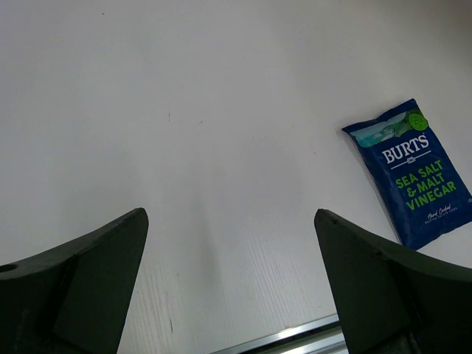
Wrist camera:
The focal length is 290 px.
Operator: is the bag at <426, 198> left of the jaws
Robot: no
